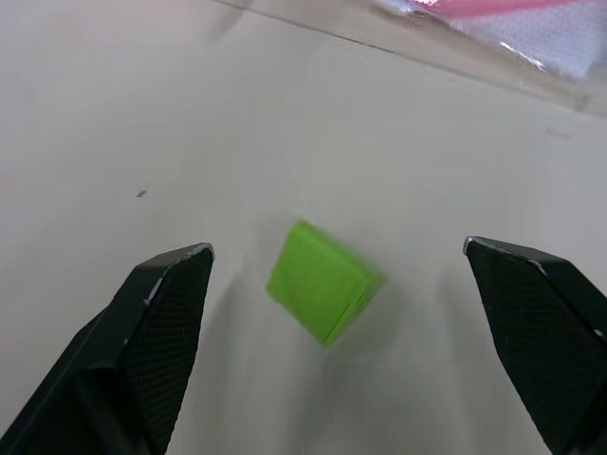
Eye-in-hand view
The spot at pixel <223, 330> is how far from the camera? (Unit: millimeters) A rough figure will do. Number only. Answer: 120
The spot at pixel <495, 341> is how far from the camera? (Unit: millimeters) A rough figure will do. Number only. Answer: 87
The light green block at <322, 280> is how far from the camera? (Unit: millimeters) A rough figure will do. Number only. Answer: 108
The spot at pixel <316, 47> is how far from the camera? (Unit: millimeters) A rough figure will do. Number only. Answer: 205
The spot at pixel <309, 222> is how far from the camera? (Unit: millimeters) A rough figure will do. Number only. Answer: 142
